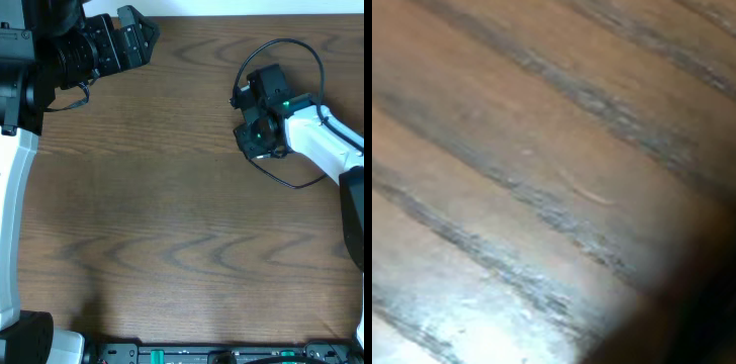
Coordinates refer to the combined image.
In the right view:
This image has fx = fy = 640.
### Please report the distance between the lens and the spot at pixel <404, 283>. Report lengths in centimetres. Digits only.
11.1

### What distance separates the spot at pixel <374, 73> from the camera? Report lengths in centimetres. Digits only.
11.0

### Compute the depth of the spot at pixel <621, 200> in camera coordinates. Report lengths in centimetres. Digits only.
10.0

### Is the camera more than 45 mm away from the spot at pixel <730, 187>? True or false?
True.

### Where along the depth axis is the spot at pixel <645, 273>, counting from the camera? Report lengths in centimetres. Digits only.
10.0

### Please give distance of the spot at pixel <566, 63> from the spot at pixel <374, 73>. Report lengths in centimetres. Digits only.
3.1

